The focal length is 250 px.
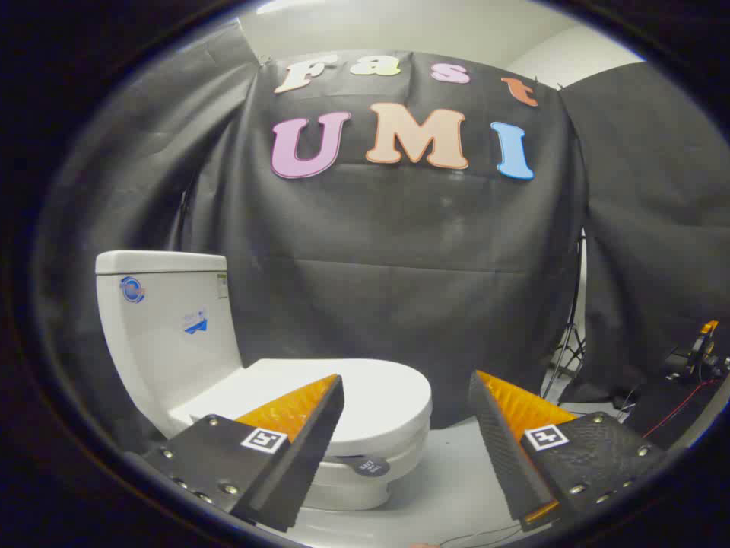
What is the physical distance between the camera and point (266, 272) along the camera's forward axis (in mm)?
828

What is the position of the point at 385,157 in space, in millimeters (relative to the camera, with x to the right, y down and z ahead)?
(55, -463, 776)

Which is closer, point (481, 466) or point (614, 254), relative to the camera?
point (481, 466)

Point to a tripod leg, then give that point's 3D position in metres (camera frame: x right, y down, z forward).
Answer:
(567, 342), at (0.909, 0.361, 0.821)

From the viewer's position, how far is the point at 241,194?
2.741ft

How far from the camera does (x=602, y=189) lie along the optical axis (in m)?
0.649

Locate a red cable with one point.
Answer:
(674, 411)

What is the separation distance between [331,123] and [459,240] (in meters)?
0.710

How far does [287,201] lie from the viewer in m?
0.825

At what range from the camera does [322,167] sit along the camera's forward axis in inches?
32.12

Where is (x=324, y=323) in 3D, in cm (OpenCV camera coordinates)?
(-14.0, 18.8, 81.4)

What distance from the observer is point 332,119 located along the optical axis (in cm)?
79.4

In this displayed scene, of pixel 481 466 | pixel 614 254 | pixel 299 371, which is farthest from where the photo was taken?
pixel 614 254

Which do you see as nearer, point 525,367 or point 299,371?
point 299,371

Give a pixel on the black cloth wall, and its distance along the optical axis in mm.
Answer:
[404,259], 786 mm

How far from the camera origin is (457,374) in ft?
2.522

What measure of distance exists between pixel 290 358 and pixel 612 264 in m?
1.375

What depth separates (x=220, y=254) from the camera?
0.830 metres

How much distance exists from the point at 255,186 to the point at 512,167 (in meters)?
0.969

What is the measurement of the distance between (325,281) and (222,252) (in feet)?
1.415
